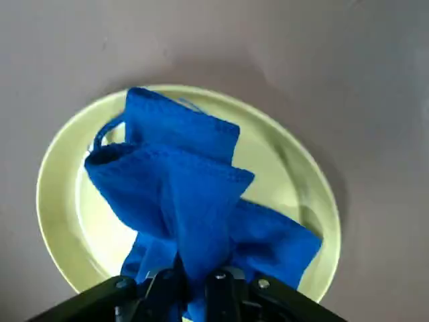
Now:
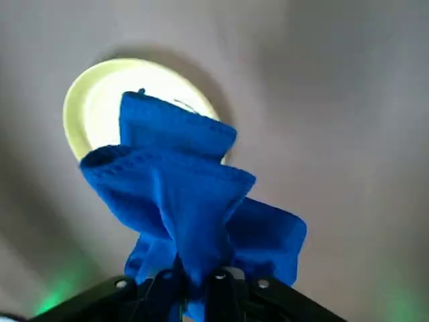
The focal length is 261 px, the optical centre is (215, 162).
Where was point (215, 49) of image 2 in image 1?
[299, 32]
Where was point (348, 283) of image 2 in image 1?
out of view
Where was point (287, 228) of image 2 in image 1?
moved
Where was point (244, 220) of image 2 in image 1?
moved
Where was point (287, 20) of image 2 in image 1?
out of view
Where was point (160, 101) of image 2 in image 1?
moved
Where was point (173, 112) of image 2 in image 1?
moved
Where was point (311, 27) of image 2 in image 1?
out of view
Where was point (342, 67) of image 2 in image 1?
out of view
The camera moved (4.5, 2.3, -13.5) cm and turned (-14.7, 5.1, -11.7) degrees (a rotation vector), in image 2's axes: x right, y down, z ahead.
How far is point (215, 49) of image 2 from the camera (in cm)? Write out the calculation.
Match in image 1: (299, 32)
Lens distortion: small
Corrected for the turn = (299, 32) rotated by (14.7, -5.1, 11.7) degrees = (321, -37)
Parallax in x = 321 - 215 = 106 px
Pixels from centre = 321 - 215 = 106 px
Depth = (focal length * move right - pixels from centre * move ahead) / parallax = (261 * 4.5 - 106 * (-13.5)) / 106 = (1174.5 - (-1431)) / 106 = 2605.5 / 106 = 24.6 cm
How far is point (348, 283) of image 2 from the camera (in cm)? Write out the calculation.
Match in image 1: out of view, so can't triangulate
Depth ~ 40.2 cm
